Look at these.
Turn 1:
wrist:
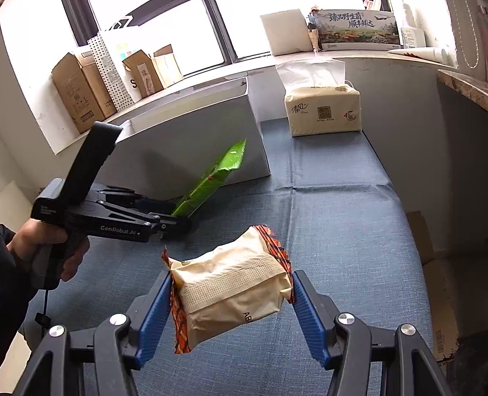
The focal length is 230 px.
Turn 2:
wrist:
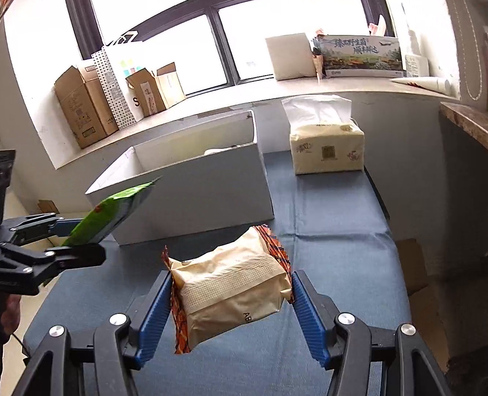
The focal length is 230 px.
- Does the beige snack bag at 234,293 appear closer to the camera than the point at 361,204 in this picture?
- yes
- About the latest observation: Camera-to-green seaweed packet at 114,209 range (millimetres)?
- Around 137 mm.
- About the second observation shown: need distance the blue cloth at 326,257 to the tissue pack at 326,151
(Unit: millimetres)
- Around 203 mm.
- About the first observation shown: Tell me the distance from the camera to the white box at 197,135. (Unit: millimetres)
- The camera is 281 mm from the white box at 197,135.
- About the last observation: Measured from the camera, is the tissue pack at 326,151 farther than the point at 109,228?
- yes
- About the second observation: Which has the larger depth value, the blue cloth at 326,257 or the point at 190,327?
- The blue cloth at 326,257.
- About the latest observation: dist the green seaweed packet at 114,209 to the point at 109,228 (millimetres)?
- About 24 mm, straight-line.
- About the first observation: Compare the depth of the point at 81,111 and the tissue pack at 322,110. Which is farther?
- That would be the point at 81,111.
